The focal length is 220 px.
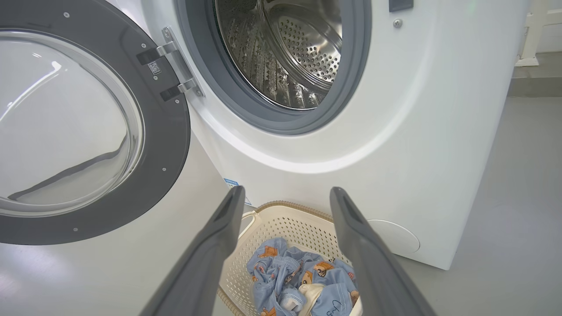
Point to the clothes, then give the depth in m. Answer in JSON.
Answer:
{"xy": [298, 276], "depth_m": 0.424}

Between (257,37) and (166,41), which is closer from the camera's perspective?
(166,41)

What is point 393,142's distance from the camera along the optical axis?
28.9 cm

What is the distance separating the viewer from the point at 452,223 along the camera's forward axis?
321 mm

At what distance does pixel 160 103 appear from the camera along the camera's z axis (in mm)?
433

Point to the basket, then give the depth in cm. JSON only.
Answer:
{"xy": [281, 223], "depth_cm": 54.7}

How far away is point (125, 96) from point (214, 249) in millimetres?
439

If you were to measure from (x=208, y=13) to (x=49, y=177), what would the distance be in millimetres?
425

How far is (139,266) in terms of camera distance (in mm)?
689

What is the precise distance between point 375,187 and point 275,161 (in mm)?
217

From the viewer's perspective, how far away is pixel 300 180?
45.7cm

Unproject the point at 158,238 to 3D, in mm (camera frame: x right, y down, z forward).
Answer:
(-436, 229, 768)

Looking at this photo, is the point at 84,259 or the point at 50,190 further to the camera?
the point at 84,259

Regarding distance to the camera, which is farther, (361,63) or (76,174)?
(76,174)

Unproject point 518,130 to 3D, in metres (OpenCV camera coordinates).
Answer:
(0.745, -0.138, 0.637)

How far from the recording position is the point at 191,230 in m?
0.746

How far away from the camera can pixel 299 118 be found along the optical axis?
389 mm

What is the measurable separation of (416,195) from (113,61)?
549mm

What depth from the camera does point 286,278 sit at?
0.415 m
